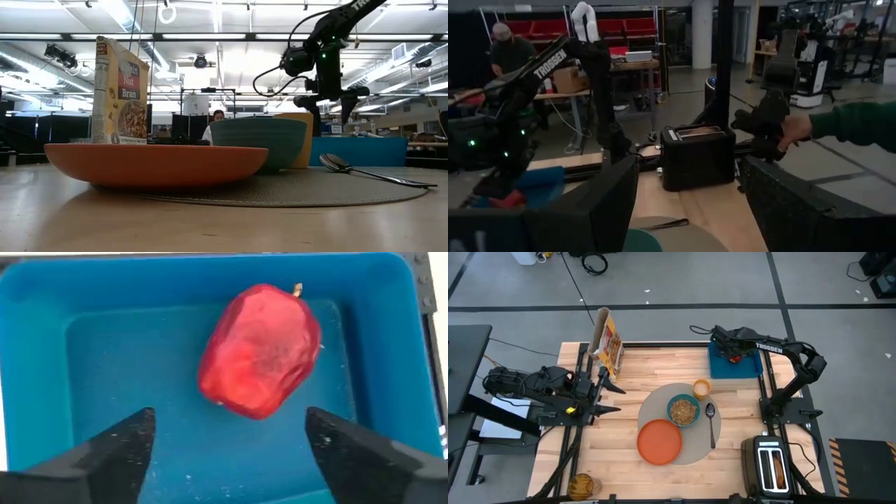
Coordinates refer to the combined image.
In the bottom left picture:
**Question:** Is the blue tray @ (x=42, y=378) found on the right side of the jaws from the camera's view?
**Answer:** nope

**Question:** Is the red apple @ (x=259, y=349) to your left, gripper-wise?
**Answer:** nope

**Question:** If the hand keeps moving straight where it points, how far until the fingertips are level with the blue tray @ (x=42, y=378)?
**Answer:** approx. 65 millimetres

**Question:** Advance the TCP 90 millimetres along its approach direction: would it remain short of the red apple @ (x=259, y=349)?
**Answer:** nope

